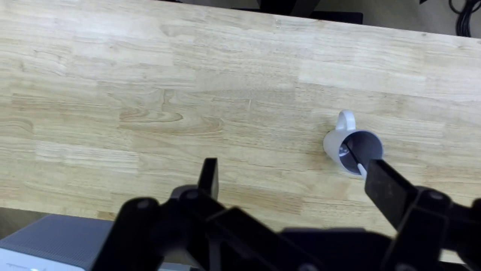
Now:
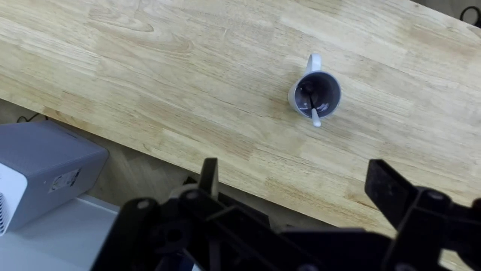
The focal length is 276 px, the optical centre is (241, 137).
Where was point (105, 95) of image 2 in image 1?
[151, 187]
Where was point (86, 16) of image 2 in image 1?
[118, 120]
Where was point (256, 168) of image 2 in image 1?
[309, 220]
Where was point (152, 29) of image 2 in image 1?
[181, 117]
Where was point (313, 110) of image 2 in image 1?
[359, 164]
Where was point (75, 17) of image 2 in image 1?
[108, 124]
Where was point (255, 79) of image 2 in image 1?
[288, 139]
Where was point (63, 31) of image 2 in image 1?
[100, 139]
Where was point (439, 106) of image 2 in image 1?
[469, 121]
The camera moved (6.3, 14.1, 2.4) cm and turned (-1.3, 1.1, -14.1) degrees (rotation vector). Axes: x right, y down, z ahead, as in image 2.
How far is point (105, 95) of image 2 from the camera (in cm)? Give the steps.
In image 1: (151, 187)
Lens distortion: small
With the camera's turn undone = (151, 187) rotated by (1.3, -1.1, 14.1) degrees = (137, 157)
Parallax in y = 157 - 95 = 62 px
Pixels from centre = 157 - 137 = 20 px
Depth = (focal length * move down - pixels from centre * move ahead) / parallax = (276 * 14.1 - 20 * 2.4) / 62 = (3891.6 - 48) / 62 = 3843.6 / 62 = 62.0 cm
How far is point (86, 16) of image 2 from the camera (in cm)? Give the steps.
In image 1: (118, 120)
Lens distortion: small
With the camera's turn undone = (118, 120) rotated by (1.3, -1.1, 14.1) degrees = (120, 83)
Parallax in y = 83 - 16 = 67 px
Pixels from centre = 83 - 137 = -54 px
Depth = (focal length * move down - pixels from centre * move ahead) / parallax = (276 * 14.1 - (-54) * 2.4) / 67 = (3891.6 - (-129.6)) / 67 = 4021.2 / 67 = 60.0 cm
